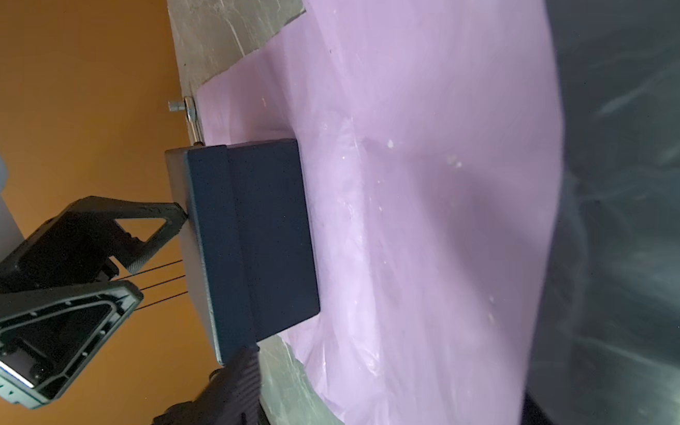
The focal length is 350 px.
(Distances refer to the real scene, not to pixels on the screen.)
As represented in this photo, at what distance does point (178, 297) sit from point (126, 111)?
1.300 feet

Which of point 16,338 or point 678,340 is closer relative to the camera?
point 678,340

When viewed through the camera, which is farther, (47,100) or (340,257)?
(47,100)

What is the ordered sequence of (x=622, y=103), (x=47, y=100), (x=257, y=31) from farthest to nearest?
(x=47, y=100)
(x=257, y=31)
(x=622, y=103)

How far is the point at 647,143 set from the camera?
3.02 inches

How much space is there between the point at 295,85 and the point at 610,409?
0.210 metres

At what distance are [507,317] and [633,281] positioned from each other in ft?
0.147

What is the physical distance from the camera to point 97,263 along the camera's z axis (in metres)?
0.289

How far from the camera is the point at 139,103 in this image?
692 mm

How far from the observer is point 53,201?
0.672 metres

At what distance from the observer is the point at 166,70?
69.9 centimetres

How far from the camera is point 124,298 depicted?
0.213 metres

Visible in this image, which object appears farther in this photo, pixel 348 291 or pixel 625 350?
pixel 348 291

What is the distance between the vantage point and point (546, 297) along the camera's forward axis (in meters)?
0.111

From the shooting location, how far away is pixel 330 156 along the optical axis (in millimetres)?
208

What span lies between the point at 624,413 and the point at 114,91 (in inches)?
31.94

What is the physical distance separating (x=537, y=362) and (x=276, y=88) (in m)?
0.223

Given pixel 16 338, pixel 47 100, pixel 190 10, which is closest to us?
pixel 16 338

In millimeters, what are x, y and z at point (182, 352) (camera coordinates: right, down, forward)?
(-359, 293, 871)

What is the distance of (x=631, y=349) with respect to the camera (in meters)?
0.093

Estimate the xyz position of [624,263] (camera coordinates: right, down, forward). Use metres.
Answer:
(0.074, 0.012, 0.088)

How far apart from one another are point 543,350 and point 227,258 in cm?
18.5

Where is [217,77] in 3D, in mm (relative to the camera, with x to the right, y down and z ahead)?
(-143, -150, 404)
